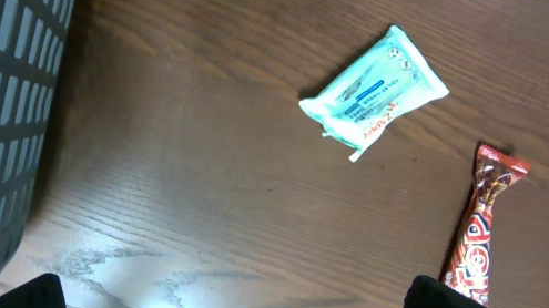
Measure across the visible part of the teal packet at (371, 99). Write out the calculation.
Real size ~ 12.0 cm
Edges: (327, 136), (423, 57)
Size in pixels = sqrt((423 - 327)**2 + (136 - 57)**2) = 124 px
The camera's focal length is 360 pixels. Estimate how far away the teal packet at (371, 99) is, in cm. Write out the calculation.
Depth = focal length * real size / size in pixels = 360 * 12.0 / 124 = 34.8 cm
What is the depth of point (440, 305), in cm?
8.0
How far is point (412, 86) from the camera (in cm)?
34.4
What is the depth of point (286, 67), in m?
0.354
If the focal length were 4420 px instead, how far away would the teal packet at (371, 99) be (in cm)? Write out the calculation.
Depth = focal length * real size / size in pixels = 4420 * 12.0 / 124 = 427.7 cm
